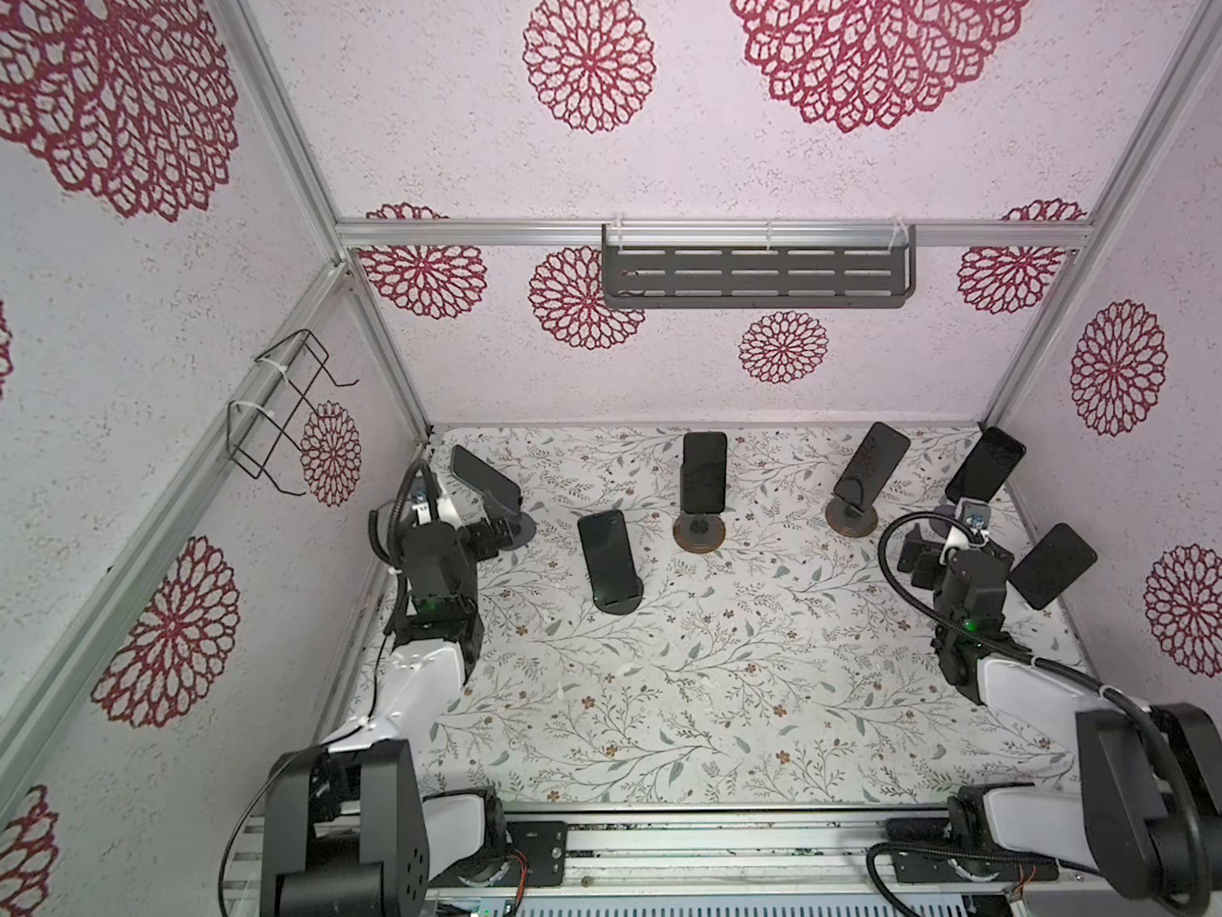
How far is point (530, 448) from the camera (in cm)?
120.6
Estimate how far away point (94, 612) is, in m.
0.559
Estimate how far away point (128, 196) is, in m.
0.609
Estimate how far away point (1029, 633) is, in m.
0.952
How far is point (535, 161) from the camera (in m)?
0.880
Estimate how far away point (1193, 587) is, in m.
0.802
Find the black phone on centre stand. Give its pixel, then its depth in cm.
(702, 482), 99.8 cm
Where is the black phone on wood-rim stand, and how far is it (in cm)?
(866, 475), 102.3 cm
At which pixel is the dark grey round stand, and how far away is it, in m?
(621, 596), 0.933 m
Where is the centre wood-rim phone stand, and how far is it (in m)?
(696, 534), 1.063 m
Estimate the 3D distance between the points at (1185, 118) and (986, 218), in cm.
25.1
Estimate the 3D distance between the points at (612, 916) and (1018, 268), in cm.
114.3
